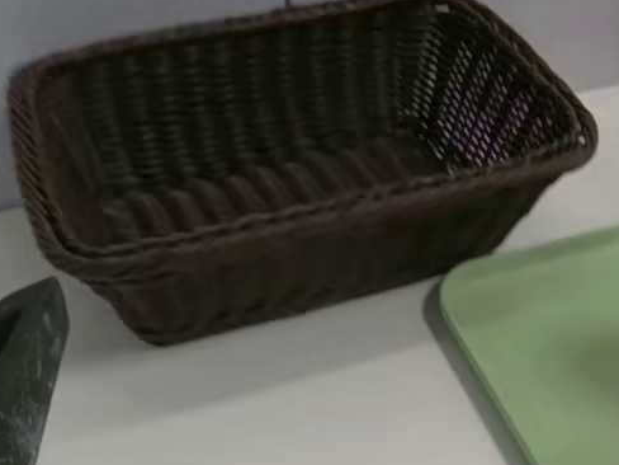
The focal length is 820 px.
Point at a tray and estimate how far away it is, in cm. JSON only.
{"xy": [556, 309], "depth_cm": 47.7}
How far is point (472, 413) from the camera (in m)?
0.430
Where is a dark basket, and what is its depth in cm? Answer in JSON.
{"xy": [286, 156], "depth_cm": 56.6}
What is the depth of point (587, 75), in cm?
63.5
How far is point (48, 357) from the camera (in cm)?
11.9
